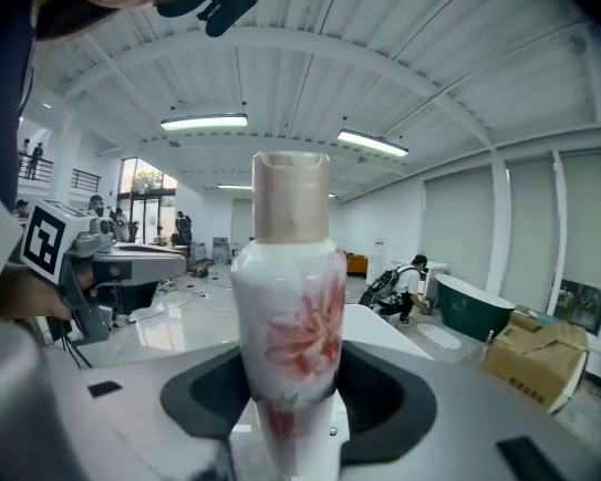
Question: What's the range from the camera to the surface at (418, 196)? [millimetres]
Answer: approximately 3372 millimetres

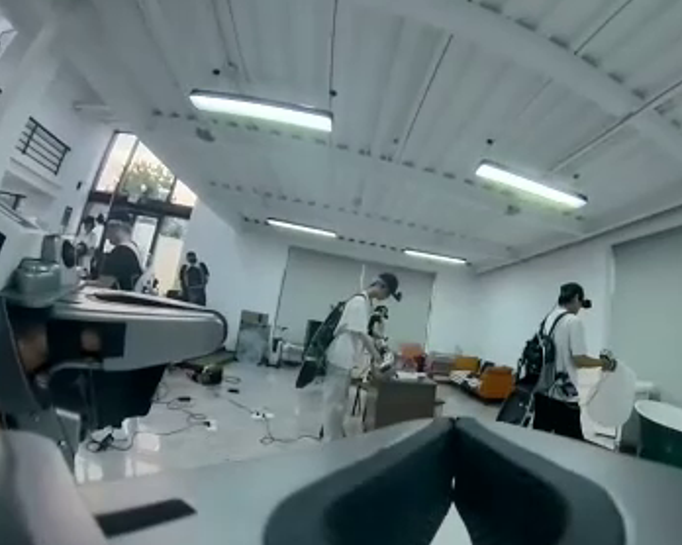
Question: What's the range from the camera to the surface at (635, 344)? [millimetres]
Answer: approximately 2219 millimetres

